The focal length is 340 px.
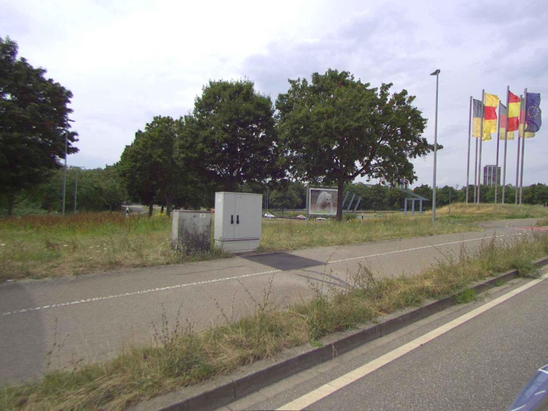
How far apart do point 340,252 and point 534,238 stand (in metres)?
5.57

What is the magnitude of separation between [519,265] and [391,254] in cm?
266

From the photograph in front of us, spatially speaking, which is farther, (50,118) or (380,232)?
(50,118)

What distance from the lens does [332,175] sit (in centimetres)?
2990

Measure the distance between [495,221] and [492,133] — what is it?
36747mm

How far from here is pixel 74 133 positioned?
109 ft

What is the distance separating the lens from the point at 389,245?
10.1 m

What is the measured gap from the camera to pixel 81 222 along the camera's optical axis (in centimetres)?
1608

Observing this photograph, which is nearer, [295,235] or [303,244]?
[303,244]

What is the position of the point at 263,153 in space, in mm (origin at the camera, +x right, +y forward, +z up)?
(-973, 30877, 4536)

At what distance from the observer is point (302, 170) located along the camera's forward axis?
1142 inches

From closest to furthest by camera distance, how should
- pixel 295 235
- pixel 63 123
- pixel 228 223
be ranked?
1. pixel 228 223
2. pixel 295 235
3. pixel 63 123

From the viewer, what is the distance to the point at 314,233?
42.5 ft

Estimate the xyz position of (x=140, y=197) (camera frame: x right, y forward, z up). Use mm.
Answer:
(-19414, 49545, 1086)

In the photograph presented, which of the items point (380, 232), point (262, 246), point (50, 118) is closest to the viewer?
point (262, 246)

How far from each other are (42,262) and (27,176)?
28.4 meters

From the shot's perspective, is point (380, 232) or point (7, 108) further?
point (7, 108)

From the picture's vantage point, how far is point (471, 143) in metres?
60.3

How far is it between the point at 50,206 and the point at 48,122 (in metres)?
59.9

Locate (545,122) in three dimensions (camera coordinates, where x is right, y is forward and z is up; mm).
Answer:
(42563, 52845, 12479)

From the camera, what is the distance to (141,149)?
1444 inches

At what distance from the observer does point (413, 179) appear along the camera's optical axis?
29675 mm

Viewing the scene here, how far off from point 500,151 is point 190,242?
70.2 meters
